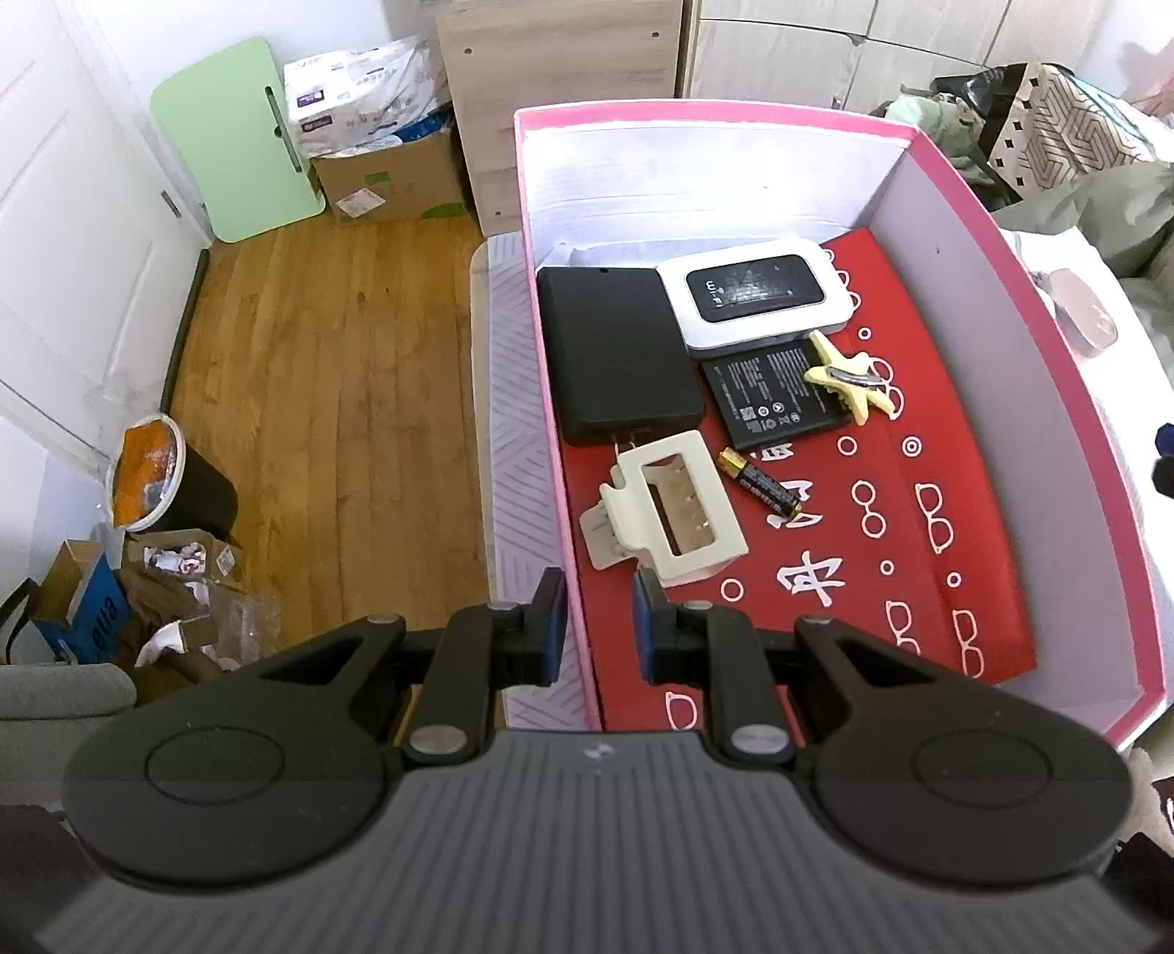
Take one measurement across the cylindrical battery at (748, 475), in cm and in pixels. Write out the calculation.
True size ~ 4.2 cm
Edge pixels: (719, 454), (797, 512)
Size in pixels = sqrt((797 - 719)**2 + (512 - 454)**2) = 97 px
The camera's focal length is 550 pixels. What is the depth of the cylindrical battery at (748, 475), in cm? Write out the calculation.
Depth = focal length * true size / size in pixels = 550 * 4.2 / 97 = 23.8 cm
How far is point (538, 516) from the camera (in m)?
0.223
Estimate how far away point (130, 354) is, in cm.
90.7
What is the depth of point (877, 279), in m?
0.257
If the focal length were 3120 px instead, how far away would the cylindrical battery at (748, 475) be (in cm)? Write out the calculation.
Depth = focal length * true size / size in pixels = 3120 * 4.2 / 97 = 135.1 cm
